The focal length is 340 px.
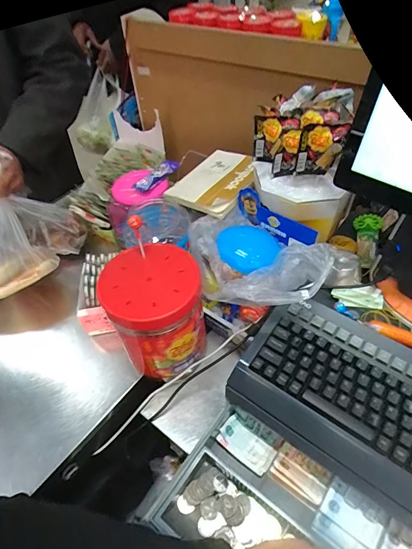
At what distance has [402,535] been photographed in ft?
1.354

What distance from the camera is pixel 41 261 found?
0.694 metres

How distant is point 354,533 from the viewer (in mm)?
418

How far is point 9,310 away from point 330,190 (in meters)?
0.719

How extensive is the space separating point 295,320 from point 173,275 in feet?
0.626

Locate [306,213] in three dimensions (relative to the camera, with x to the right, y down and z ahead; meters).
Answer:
(0.169, -0.102, 0.572)

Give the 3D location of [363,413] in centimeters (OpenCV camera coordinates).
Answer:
(19.4, 17.2, 41.9)

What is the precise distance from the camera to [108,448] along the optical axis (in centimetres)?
60.6

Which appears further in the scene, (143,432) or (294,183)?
(143,432)

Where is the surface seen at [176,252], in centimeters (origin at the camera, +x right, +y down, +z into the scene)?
(-4.5, -3.4, 52.6)

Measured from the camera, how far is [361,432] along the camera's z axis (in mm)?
411

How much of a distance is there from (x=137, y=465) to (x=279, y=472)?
460 millimetres

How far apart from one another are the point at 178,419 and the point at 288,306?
0.260 metres

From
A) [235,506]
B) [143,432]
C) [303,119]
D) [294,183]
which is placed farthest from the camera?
[143,432]

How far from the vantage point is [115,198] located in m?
0.761

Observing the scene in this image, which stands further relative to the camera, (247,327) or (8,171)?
(8,171)

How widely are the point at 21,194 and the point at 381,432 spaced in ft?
2.547

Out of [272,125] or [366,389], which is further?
[272,125]

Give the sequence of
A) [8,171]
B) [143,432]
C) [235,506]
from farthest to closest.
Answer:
[143,432] → [8,171] → [235,506]

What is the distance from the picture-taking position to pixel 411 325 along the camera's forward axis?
1.682 feet

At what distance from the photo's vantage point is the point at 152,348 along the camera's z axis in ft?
1.660

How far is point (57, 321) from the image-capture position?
2.607ft

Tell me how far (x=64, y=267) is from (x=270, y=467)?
64.0 cm
